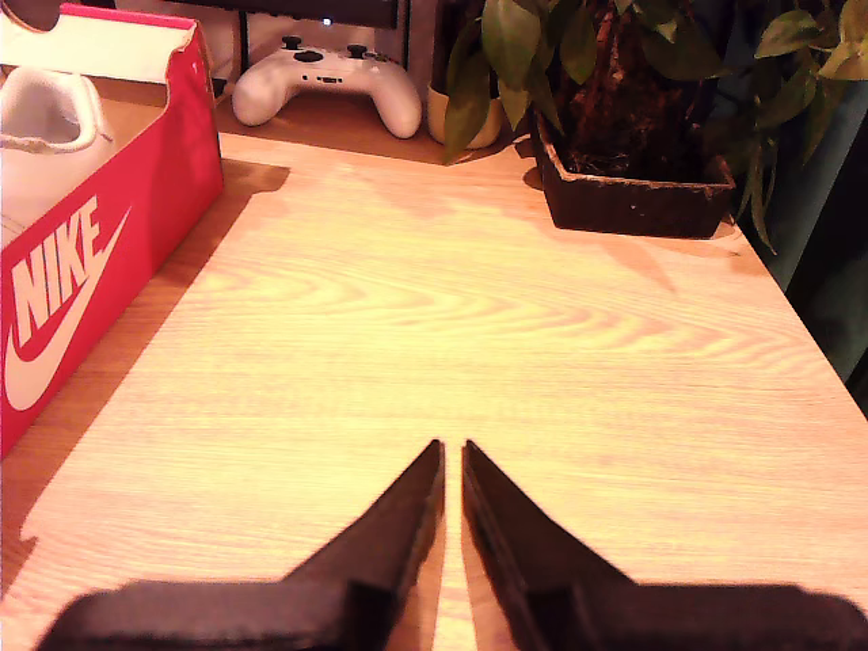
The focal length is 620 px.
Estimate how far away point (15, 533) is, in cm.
22.8
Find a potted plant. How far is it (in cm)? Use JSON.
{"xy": [639, 189], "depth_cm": 40.8}
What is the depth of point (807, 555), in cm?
24.7
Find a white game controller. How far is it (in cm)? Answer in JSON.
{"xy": [326, 75], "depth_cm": 52.5}
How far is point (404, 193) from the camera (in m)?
0.458
